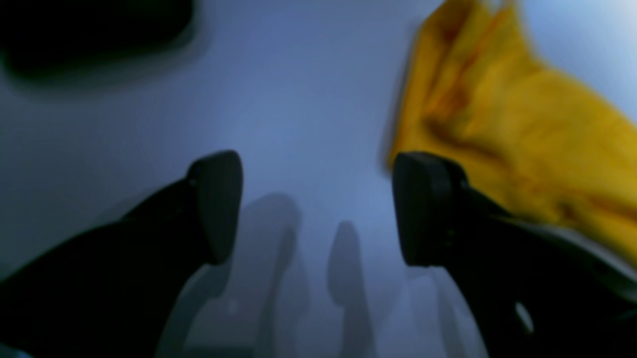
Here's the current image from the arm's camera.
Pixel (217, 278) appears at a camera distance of 0.15 meters.
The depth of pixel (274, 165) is 0.18 meters.
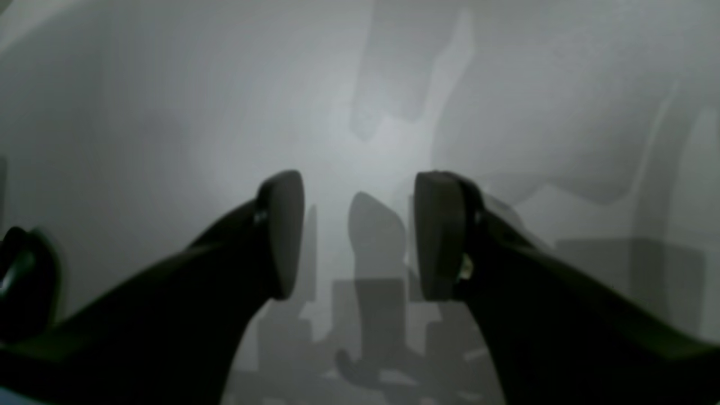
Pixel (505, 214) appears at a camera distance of 0.13 meters.
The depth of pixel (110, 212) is 0.21 meters.
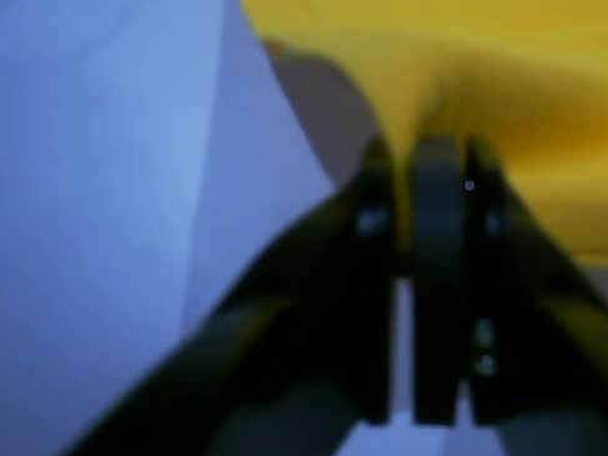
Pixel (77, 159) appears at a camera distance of 0.23 meters.
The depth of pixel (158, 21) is 0.24 meters.
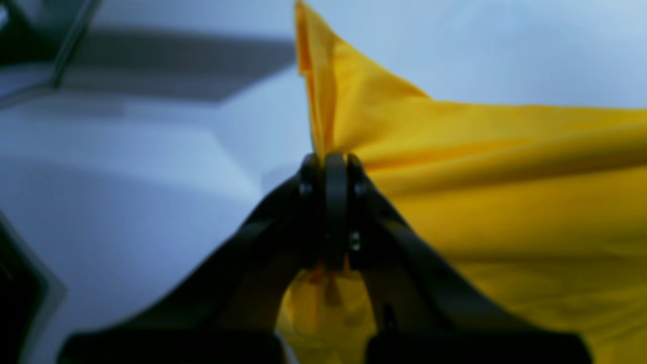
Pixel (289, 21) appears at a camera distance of 0.30 meters.
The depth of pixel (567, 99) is 0.21 meters.
